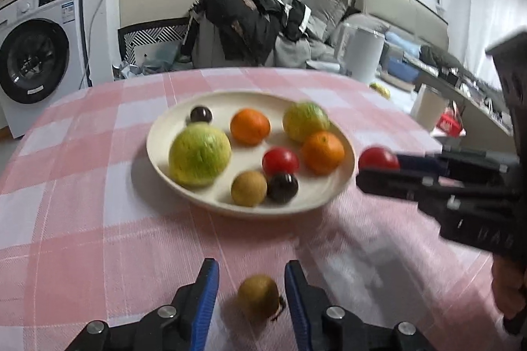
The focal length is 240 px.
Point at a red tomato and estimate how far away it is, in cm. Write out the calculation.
Position in the image: (278, 159)
Edges: (262, 162), (299, 160)
Size in pixels = sqrt((299 - 262)**2 + (162 - 160)**2) = 37 px
Actual size ~ 3.2 cm
Distance = focal length * actual size / size in pixels = 240 * 3.2 / 37 = 20.8 cm
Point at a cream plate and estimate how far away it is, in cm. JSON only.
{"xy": [316, 191], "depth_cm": 20.6}
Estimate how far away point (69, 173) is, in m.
0.19
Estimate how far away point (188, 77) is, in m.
0.37
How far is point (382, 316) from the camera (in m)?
0.14
